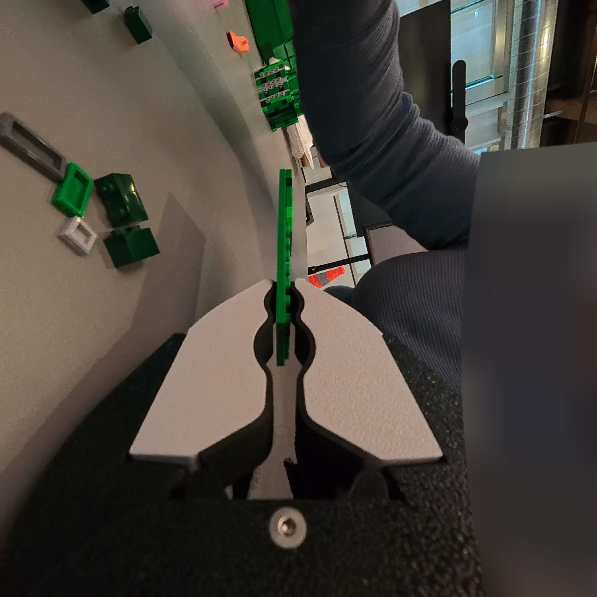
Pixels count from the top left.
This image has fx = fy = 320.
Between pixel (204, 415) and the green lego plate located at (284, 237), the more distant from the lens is the green lego plate located at (284, 237).
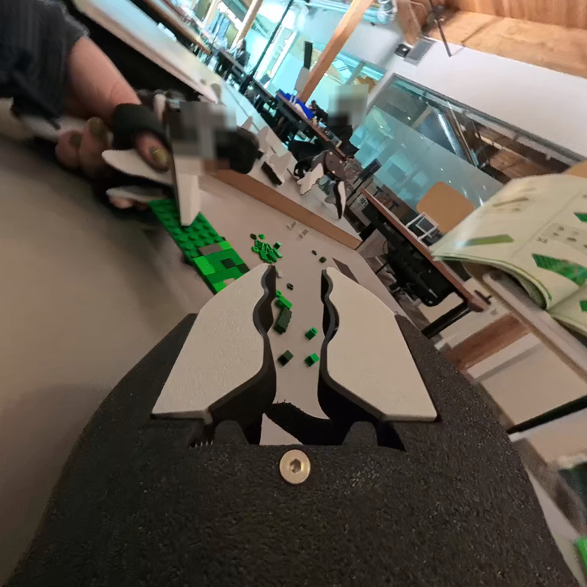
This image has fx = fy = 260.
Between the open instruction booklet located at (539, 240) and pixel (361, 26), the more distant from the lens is pixel (361, 26).
